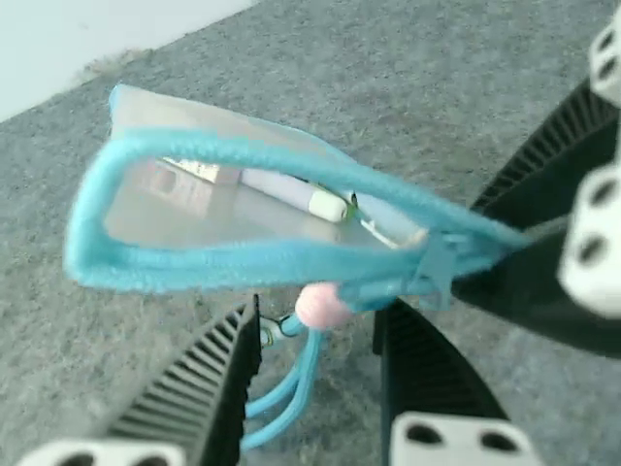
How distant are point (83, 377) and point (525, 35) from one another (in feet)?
1.03

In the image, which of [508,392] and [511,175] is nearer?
[511,175]

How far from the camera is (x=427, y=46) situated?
0.947 feet

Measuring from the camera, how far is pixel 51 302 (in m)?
0.24

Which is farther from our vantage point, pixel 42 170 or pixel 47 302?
pixel 42 170

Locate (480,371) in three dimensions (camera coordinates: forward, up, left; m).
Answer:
(0.176, -0.054, -0.068)

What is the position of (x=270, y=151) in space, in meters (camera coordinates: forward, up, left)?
(0.086, 0.017, 0.008)

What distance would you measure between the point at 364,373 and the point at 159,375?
10.9cm

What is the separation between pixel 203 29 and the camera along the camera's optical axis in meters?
0.36

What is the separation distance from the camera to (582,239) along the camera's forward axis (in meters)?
0.07

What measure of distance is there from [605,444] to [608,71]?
131 millimetres

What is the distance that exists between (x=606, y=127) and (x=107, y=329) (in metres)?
0.22

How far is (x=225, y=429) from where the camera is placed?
0.09 m

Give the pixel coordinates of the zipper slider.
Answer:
(433, 268)

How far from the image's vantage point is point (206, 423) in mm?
81

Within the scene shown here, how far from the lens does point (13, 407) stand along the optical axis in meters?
0.21

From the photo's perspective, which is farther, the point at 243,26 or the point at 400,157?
the point at 243,26

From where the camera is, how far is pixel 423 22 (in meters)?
0.30
